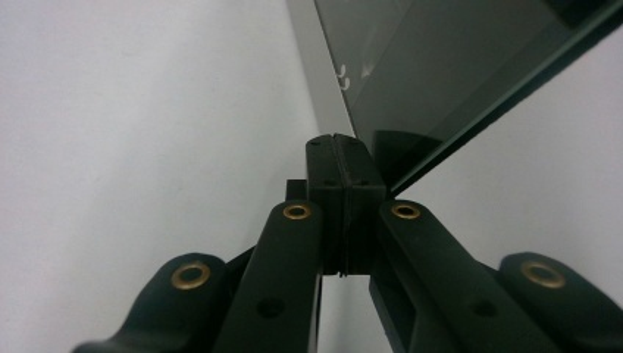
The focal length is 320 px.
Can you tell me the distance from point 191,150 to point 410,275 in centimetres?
10.7

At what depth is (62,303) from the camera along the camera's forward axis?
0.110m

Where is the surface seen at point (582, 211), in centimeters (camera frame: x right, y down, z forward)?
(11.3, 1.4, 13.2)

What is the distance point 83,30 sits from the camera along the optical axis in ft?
0.514

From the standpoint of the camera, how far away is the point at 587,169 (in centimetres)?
13.9

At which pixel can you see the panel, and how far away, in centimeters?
[441, 66], 6.7 centimeters

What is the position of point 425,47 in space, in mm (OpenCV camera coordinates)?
(25, -29, 71)

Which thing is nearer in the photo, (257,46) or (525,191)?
(525,191)

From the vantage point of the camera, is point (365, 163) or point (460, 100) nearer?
point (460, 100)

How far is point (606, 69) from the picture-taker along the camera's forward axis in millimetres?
161

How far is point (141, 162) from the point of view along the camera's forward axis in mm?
131

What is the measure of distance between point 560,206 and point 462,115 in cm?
10.6

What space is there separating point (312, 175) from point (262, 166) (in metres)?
0.053

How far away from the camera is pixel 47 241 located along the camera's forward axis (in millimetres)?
117

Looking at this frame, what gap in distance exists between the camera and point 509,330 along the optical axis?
4.5 centimetres

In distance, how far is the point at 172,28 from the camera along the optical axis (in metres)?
0.159

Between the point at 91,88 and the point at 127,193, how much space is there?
57 mm
